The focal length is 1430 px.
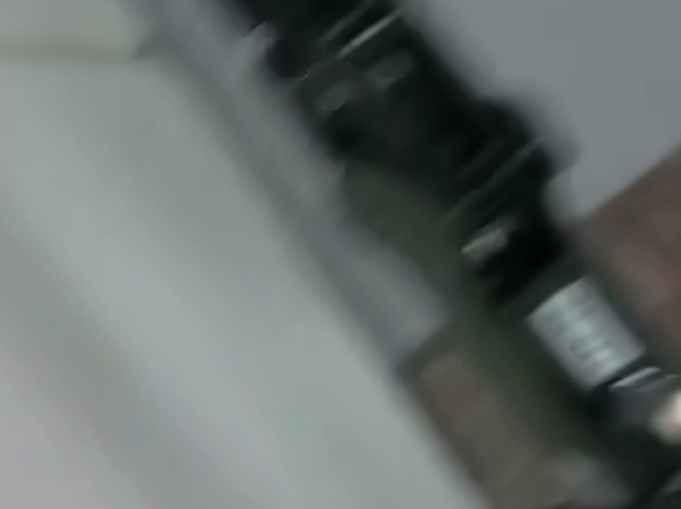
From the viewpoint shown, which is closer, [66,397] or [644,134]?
[66,397]

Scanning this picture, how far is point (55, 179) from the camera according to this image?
0.52 meters

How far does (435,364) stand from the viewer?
686mm

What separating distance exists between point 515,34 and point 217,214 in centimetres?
16.6

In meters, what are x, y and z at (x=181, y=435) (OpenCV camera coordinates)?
(-0.054, 0.062, 0.488)

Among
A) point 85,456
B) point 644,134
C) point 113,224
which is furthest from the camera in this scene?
point 644,134

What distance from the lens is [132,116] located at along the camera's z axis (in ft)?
1.98

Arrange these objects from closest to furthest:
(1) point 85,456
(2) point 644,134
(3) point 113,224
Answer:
(1) point 85,456
(3) point 113,224
(2) point 644,134

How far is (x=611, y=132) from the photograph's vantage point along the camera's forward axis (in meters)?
0.65

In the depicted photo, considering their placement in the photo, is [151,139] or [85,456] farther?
[151,139]

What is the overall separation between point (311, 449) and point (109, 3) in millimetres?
238

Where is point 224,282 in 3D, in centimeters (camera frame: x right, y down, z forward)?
(-4.7, 1.2, 57.7)

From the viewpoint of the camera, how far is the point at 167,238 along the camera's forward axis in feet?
1.84

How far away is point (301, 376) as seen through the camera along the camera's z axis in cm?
58.0

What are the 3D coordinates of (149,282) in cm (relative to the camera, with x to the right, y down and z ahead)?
(-7.1, 1.1, 53.1)

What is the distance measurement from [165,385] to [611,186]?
25.4cm

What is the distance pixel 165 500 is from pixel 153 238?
0.13 metres

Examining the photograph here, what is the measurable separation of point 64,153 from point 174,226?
2.28 inches

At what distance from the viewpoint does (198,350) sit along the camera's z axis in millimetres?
531

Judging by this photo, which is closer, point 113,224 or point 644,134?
point 113,224

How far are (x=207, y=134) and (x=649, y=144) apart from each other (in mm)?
198

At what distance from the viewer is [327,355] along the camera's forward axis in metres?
0.61

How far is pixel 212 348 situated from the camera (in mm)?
538
